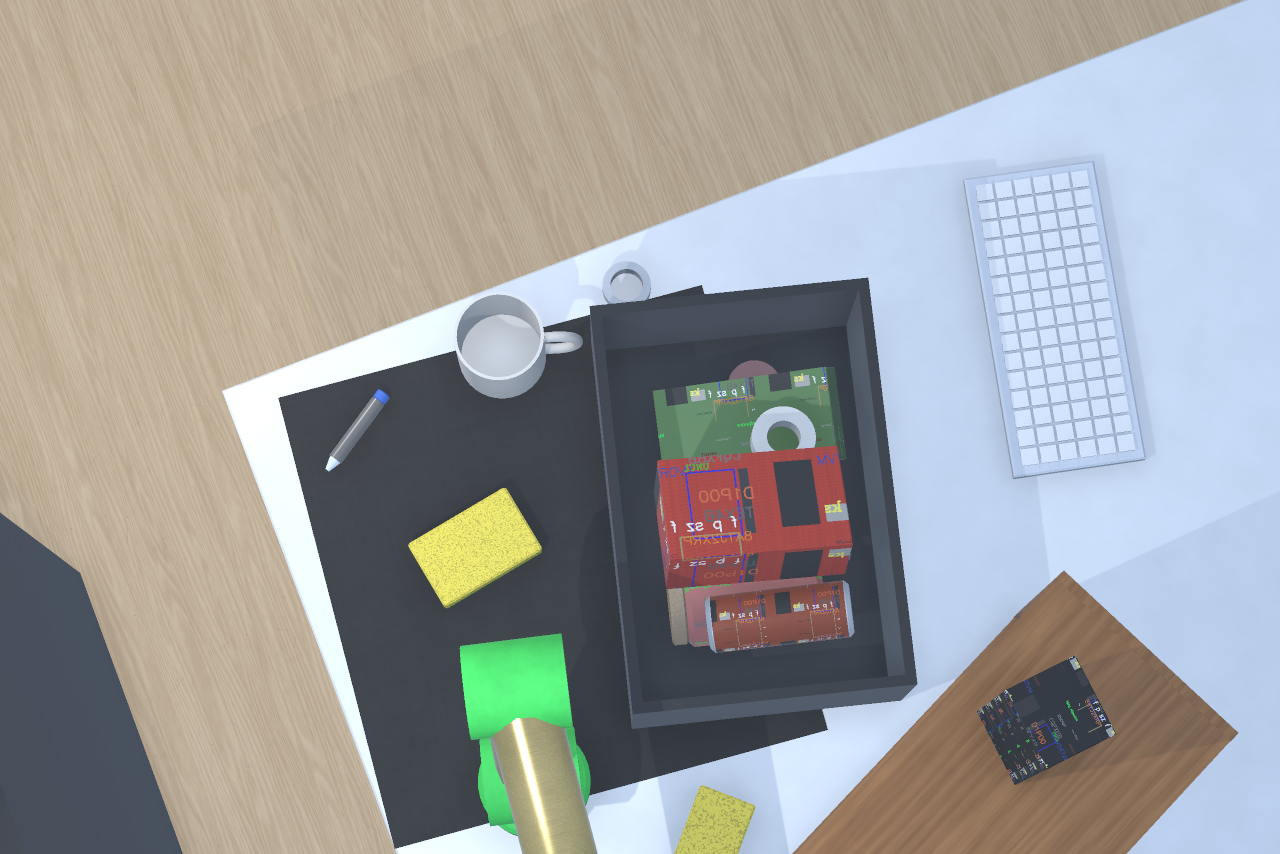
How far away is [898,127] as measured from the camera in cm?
386.3

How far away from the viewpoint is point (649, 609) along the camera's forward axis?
3.04m

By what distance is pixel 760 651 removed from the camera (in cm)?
303.8

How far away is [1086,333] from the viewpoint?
3.08 meters

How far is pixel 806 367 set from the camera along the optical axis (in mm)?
3086

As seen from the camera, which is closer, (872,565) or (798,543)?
(798,543)

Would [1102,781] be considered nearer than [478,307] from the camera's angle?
Yes

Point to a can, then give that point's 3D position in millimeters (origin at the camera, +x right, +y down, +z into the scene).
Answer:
[779,616], at (128, 175, 2909)

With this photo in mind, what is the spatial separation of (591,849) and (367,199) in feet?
4.41

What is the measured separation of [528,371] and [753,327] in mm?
226

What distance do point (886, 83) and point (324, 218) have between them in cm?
70.7

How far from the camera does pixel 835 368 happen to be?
10.126 feet

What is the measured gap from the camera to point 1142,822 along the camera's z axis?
2.71 m

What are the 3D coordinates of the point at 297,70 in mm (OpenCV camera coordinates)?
(-420, -437, 3871)

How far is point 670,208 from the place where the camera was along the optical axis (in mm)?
3844

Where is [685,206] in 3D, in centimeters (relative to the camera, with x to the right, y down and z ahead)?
(5.5, -26.8, 384.4)

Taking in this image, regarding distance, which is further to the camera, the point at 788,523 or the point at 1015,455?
the point at 1015,455

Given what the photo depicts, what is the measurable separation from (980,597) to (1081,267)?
1.113 feet
